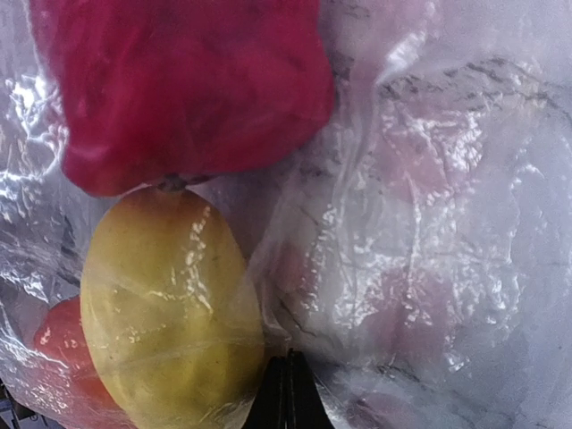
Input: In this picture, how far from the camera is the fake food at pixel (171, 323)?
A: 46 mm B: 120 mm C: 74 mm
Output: C
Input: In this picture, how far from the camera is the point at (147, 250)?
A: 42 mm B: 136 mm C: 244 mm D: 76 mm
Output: D
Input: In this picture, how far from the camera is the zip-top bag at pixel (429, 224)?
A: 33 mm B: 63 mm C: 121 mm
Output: B
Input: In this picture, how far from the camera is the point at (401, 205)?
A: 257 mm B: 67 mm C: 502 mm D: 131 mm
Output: B
